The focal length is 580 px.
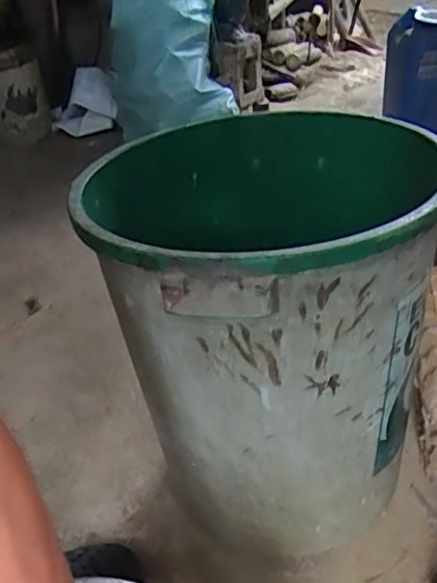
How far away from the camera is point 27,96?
8.456 ft

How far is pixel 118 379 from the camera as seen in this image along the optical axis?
122.0cm

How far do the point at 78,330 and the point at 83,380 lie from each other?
167 mm

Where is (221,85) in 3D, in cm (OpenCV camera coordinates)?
(1.6, -83.7, 241.6)

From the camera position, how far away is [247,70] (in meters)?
2.67

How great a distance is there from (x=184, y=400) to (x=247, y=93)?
221.1 cm

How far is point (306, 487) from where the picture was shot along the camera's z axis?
72.2cm

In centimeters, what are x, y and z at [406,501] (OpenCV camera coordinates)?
(29.6, 33.2, 89.2)

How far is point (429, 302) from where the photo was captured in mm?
880

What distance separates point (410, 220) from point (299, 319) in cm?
14.1

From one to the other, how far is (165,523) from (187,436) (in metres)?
0.26

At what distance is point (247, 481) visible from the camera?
2.373ft

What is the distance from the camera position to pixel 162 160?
0.92m

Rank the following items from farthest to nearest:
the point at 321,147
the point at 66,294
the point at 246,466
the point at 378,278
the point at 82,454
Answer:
the point at 66,294
the point at 82,454
the point at 321,147
the point at 246,466
the point at 378,278

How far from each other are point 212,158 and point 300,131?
14.4 cm

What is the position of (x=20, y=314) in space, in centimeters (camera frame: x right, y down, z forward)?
(-48.2, 5.9, 145.6)

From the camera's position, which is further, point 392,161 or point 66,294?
point 66,294

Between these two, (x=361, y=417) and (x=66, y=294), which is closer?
(x=361, y=417)

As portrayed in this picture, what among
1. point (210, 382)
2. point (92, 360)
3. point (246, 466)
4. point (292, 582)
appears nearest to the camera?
point (210, 382)

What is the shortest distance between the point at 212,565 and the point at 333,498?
8.67 inches

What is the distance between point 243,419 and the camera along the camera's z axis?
664 millimetres

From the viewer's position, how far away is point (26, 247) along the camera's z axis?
179.8cm

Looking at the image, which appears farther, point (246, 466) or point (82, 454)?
point (82, 454)
